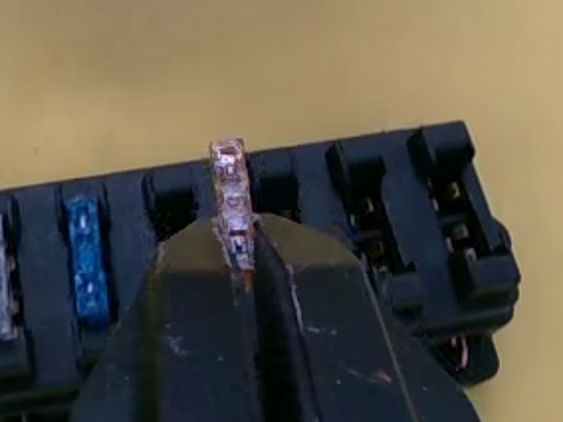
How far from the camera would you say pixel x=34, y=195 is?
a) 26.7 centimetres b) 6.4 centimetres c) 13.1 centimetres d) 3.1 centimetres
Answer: c
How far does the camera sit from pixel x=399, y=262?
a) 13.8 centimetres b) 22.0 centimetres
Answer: a
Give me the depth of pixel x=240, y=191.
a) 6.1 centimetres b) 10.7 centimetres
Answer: b
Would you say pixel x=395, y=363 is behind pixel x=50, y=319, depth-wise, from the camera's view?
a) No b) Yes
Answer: a
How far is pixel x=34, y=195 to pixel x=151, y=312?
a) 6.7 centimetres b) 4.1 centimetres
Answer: a
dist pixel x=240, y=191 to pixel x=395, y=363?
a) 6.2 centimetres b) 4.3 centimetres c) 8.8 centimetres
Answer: b
